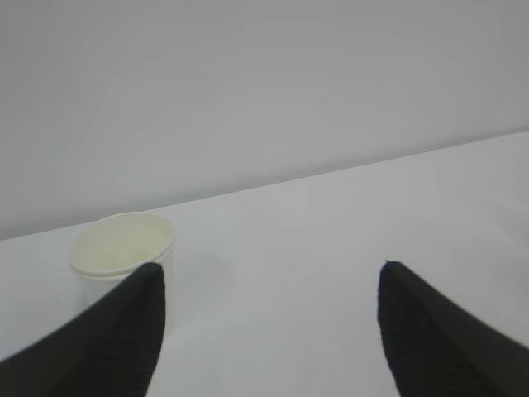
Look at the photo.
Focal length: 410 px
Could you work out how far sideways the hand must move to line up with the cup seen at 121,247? Just about 0.111 metres left.
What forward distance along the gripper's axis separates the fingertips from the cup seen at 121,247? Still 0.170 metres.
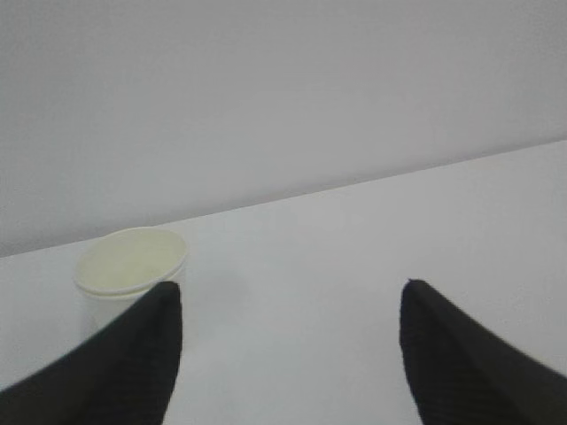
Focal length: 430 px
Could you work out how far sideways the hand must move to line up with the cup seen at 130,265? Just about 0.111 metres left.
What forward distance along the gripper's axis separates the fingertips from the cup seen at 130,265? Still 0.169 metres.
